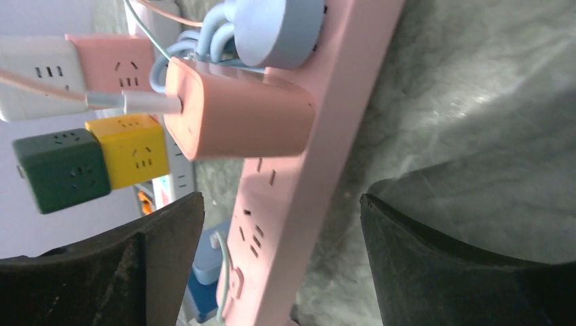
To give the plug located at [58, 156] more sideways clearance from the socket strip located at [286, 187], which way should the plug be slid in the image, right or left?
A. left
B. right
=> A
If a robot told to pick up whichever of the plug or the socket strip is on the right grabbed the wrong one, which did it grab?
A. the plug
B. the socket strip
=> A
